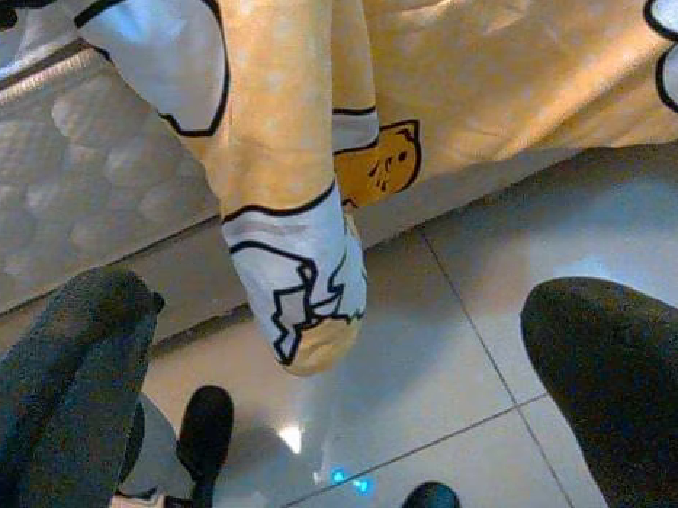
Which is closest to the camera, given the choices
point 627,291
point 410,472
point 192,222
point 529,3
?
point 627,291

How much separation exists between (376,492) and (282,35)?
55.8cm

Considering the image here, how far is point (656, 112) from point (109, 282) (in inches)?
20.41

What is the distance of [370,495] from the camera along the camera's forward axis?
703mm

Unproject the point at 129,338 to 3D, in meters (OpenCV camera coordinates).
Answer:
(-0.032, 0.013, 0.089)

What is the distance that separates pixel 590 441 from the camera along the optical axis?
0.09 metres

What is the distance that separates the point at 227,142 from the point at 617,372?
1.098ft

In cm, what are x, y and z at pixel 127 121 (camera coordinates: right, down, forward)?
(-14.7, -9.2, 39.8)

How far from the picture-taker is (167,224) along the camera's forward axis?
51.7 cm

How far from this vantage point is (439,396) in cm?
73.0

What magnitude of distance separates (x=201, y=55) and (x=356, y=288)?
0.699ft

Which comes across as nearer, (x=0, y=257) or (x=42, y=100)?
(x=42, y=100)

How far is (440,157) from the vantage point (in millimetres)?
548

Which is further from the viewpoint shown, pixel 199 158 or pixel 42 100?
pixel 199 158

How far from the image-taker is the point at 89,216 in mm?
463

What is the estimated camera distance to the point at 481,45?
432mm

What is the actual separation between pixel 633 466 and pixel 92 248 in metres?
0.49

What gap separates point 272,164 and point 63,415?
0.32 meters

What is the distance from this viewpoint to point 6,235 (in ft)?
1.46

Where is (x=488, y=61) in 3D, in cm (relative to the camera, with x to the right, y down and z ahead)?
(11.1, -14.4, 44.9)

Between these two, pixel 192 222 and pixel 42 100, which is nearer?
pixel 42 100

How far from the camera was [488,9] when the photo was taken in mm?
404

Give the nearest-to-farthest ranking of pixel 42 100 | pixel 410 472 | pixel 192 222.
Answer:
pixel 42 100, pixel 192 222, pixel 410 472
